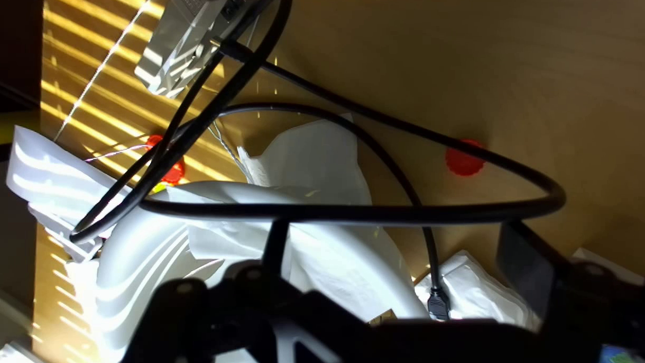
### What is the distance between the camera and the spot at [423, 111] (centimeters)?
The camera is 33.0 cm from the spot at [423, 111].

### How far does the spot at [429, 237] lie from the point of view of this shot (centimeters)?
Maybe 34.7 cm.

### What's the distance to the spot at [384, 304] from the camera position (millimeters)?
That's 236 mm.

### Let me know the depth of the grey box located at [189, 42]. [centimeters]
The depth is 33.5 cm.

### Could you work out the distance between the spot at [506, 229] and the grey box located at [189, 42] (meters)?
approx 0.296 m

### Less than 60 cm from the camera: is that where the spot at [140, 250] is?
yes

